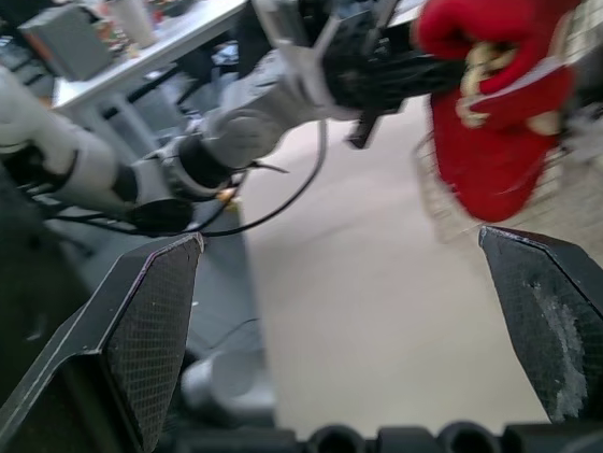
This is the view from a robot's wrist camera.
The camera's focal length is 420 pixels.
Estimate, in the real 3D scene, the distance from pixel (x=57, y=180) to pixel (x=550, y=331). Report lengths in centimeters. 37cm
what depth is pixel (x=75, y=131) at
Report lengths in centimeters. 36cm
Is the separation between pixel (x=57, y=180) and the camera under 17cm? nope
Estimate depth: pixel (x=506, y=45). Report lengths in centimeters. 18cm
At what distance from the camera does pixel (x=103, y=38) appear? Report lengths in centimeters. 121cm
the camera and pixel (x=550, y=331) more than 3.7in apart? nope
